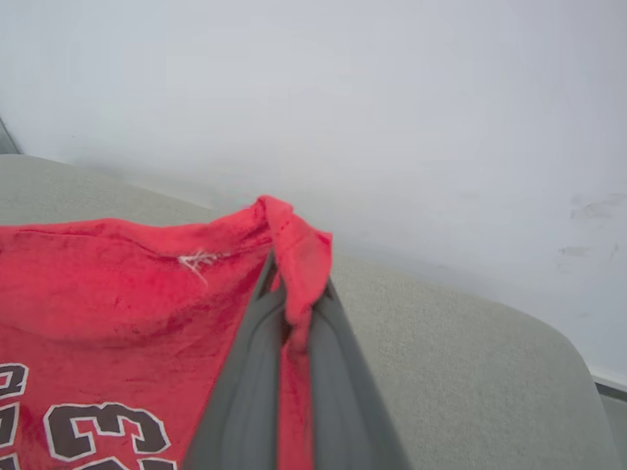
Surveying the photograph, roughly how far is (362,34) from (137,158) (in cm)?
58.1

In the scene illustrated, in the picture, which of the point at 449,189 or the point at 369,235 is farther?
the point at 369,235

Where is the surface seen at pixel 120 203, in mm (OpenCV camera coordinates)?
(-329, -54, 520)

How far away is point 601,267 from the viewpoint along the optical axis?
1.908ft

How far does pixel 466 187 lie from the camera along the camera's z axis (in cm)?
55.6

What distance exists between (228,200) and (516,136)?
21.90 inches

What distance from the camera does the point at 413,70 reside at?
0.467 meters

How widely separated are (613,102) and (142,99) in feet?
2.559

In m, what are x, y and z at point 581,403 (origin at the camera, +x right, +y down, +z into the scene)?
(0.321, 0.202, 0.392)

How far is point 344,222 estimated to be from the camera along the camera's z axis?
2.203 ft

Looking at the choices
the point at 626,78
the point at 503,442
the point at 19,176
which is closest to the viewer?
the point at 503,442

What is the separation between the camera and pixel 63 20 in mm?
566

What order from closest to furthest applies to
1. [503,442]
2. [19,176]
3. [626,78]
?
[503,442], [626,78], [19,176]

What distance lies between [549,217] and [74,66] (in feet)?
3.148

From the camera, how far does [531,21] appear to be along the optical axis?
398mm

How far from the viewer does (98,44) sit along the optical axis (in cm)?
57.7

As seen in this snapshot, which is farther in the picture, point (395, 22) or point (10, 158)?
point (10, 158)

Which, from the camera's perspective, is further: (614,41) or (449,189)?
(449,189)

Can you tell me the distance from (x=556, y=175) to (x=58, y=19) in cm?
93.5

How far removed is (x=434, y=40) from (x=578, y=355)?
0.472 meters

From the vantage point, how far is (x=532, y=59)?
422 millimetres

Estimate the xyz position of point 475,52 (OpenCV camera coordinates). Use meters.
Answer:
(0.216, -0.244, 0.434)

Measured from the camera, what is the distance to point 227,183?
0.701 m
